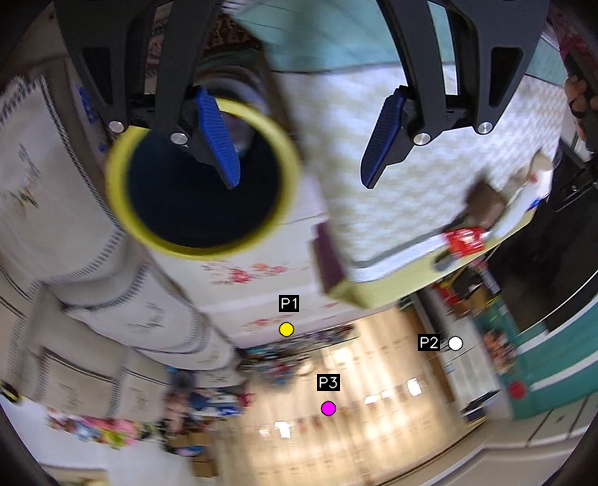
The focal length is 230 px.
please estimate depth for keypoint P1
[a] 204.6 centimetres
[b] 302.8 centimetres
a
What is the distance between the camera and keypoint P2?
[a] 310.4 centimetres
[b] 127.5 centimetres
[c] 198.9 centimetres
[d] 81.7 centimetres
c
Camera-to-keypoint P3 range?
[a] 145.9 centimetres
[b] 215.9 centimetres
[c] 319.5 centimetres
b
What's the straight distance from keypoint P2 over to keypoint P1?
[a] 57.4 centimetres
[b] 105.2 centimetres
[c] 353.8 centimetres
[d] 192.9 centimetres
d
